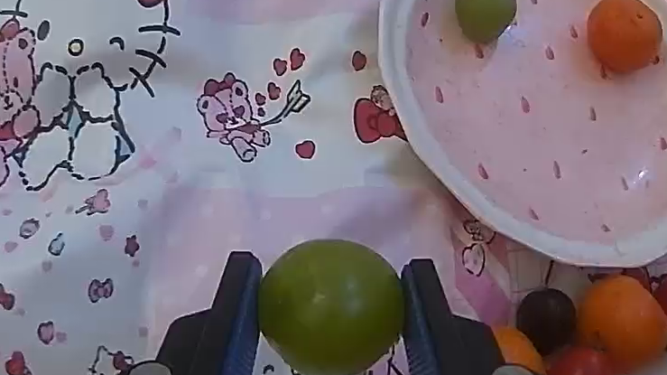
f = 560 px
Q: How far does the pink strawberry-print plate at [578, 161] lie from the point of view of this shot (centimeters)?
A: 25.5
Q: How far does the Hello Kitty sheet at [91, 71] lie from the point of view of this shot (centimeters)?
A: 22.6
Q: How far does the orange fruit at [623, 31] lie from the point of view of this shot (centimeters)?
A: 26.0
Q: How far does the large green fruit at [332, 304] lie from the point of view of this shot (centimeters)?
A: 10.4
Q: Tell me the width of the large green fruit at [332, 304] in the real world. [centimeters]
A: 2.9
